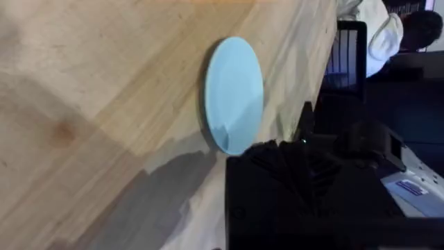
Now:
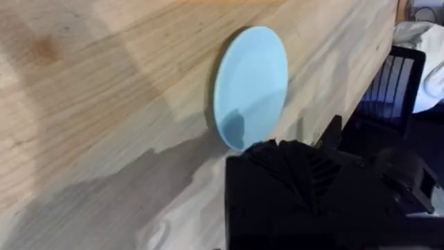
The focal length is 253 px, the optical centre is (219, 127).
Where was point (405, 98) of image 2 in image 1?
[357, 67]
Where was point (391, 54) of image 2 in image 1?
[337, 29]
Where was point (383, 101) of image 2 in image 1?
[339, 72]
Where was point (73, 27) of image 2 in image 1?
[82, 103]
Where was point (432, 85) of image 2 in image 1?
[376, 49]
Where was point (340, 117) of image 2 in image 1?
[309, 102]
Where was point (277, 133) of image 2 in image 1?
[262, 133]
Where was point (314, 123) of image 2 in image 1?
[290, 115]
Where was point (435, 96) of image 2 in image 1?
[380, 58]
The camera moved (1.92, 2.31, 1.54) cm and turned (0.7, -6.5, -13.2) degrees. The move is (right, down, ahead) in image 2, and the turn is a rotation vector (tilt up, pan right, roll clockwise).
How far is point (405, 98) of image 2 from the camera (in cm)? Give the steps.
Same point in image 1: (357, 67)
Lens distortion: small
Without the rotation = (357, 67) rotated by (-0.7, 6.5, 13.2) degrees = (407, 105)
Shift in y = 105 - 98 = 7 px, too small to triangulate
Depth by eye ≈ 112.1 cm
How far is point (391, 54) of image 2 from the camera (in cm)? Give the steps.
Same point in image 1: (337, 29)
Lens distortion: small
Without the rotation = (337, 29) rotated by (-0.7, 6.5, 13.2) degrees = (394, 61)
Shift in y = 61 - 54 = 7 px, too small to triangulate
Depth by eye ≈ 109.3 cm
